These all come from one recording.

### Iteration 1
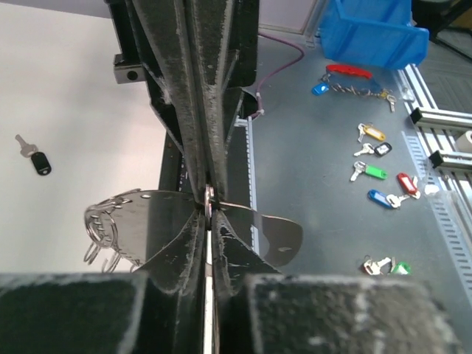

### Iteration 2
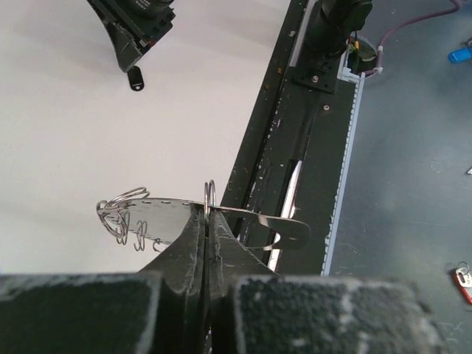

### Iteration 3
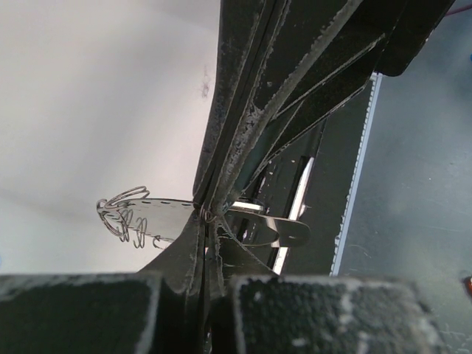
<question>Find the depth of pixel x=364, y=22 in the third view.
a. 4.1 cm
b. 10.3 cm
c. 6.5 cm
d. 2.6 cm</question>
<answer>b.</answer>
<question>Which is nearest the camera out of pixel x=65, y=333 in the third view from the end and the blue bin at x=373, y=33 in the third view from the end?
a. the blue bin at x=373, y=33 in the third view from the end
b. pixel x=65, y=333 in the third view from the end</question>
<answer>b.</answer>
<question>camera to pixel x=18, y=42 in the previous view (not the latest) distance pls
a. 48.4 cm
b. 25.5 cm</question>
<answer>a.</answer>
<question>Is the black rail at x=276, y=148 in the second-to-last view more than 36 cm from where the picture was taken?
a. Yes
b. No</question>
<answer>a.</answer>
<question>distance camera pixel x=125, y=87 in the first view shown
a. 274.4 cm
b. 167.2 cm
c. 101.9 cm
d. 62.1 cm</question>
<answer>d.</answer>
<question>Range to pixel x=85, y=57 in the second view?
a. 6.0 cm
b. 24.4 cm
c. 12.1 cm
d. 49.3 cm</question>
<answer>d.</answer>
